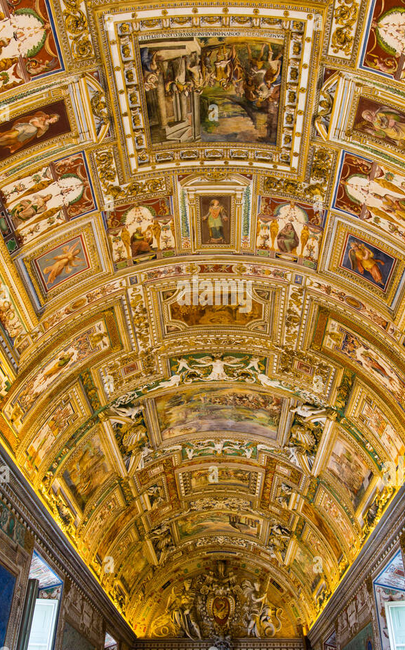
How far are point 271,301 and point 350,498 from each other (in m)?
6.99

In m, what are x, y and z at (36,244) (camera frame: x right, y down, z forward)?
(-3.04, -1.48, 12.09)

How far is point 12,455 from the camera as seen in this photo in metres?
13.4

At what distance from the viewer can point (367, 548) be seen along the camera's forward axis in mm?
16942

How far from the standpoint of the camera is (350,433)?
55.6 ft

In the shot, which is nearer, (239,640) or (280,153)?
(280,153)

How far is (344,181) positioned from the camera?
11806mm

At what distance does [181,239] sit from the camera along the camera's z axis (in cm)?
1360

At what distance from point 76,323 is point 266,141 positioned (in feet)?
18.4

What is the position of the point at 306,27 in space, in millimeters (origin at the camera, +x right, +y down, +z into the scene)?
(1540, -4405, 9704)

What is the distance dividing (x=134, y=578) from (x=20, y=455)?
14.7m

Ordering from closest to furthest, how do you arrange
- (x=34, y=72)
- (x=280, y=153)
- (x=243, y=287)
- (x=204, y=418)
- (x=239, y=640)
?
1. (x=34, y=72)
2. (x=280, y=153)
3. (x=243, y=287)
4. (x=204, y=418)
5. (x=239, y=640)

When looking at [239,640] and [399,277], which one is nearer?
[399,277]

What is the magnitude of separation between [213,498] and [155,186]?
15.6m

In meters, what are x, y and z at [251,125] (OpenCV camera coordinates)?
(0.85, -3.46, 11.39)

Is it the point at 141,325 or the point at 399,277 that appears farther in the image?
the point at 141,325

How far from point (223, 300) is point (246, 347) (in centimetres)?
188

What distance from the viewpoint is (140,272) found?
13998 millimetres

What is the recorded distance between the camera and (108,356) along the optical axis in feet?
51.2

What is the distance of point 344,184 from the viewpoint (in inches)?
466

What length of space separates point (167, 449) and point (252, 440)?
2728 mm

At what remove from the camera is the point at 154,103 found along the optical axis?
1090 cm

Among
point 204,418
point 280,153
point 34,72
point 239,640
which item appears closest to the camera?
point 34,72
